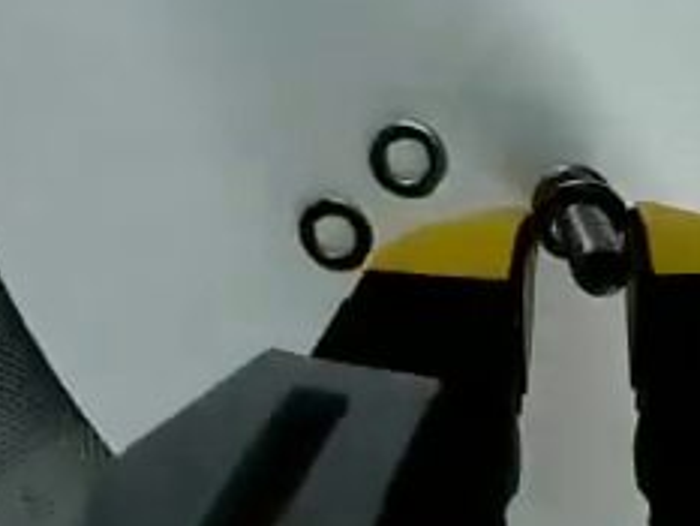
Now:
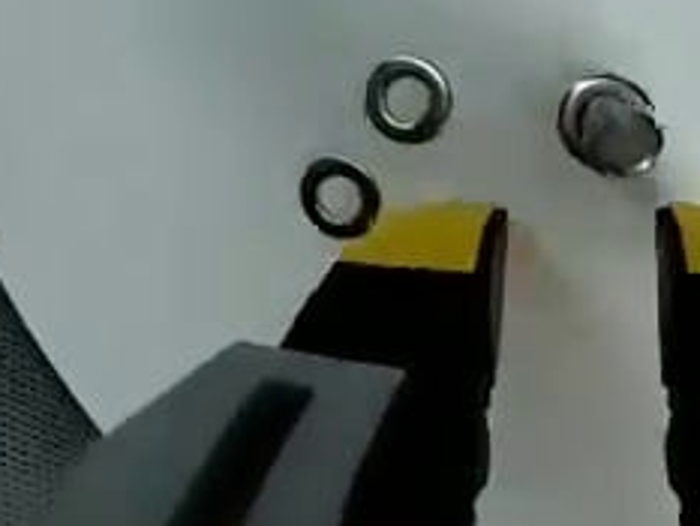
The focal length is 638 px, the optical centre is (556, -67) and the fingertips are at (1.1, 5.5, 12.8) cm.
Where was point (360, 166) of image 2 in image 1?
[357, 209]
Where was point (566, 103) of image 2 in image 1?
[543, 189]
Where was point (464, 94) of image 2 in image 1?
[458, 159]
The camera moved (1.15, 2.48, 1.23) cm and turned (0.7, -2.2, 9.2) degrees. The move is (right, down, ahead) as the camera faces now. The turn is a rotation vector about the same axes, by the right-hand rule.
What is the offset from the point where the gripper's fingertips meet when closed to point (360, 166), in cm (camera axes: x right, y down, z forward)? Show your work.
In image 1: (357, 209)
Lens distortion: too large to triangulate
Estimated depth ≈ 13.1 cm
Right of the camera ≈ -4.4 cm
Down from the camera ≈ 5.2 cm
Offset = (right, down, depth) - fingertips = (-4.4, 5.2, 13.1) - (1.1, 5.5, 12.8) = (-5.5, -0.3, 0.3) cm
Between the fingers? no
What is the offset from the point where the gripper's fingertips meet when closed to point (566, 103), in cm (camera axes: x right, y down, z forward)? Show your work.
In image 1: (543, 189)
Lens distortion: too large to triangulate
Estimated depth ≈ 13.4 cm
Right of the camera = (x - centre x) · depth / focal length = (566 - 556) · 13.4 / 638 = 0.2 cm
Down from the camera = (y - centre y) · depth / focal length = (103 - (-67)) · 13.4 / 638 = 3.6 cm
Offset = (right, down, depth) - fingertips = (0.2, 3.6, 13.4) - (1.1, 5.5, 12.8) = (-0.9, -1.9, 0.6) cm
Between the fingers? no
